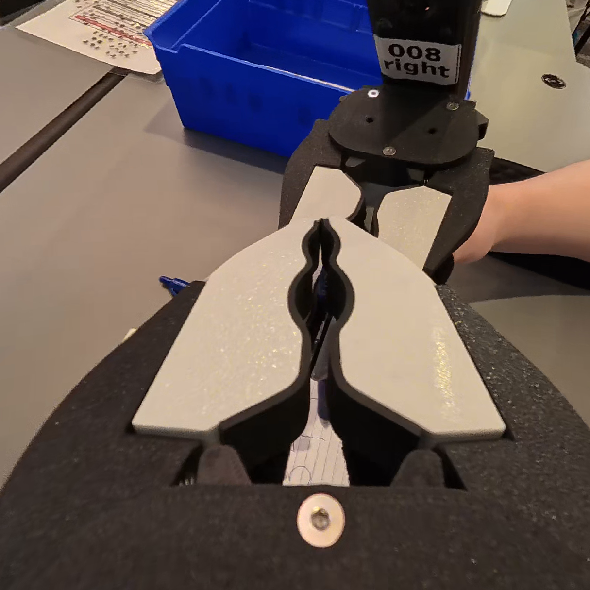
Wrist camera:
If I drew a straight line from the printed sheet located at (111,17) to the spot at (114,450), how long would it be? In millimetres, please.
The distance from the printed sheet located at (111,17) to the spot at (114,450) is 624 millimetres.
If I drew a straight line from the spot at (427,438) to the spot at (114,213), how long would it be? In millimetres, please.
The distance from the spot at (427,438) to the spot at (114,213) is 350 millimetres.
If I drew a straight line from the spot at (89,305) to the spot at (241,217), how long would it be? In millimetres, please.
The distance from the spot at (89,305) to the spot at (241,217) is 139 millimetres.
If I drew a straight line from the spot at (378,307) to the spot at (232,165), how long would it be? In millimetres, please.
The distance from the spot at (378,307) to the spot at (232,165) is 336 millimetres.
1000 millimetres: is the printed sheet located at (111,17) farther than that from the camera? Return a boolean.
false
Distance of the spot at (89,305) from the lens? In millimetres, please.
The depth of the spot at (89,305) is 310 millimetres.
Can you tell me whether the spot at (114,450) or the spot at (114,213) is closer to the camera?
Out of the spot at (114,450) and the spot at (114,213), closest to the camera is the spot at (114,450).
How far back from the lens is the spot at (241,217)? In millimetres, please.
The spot at (241,217) lies at roughly 357 millimetres from the camera.
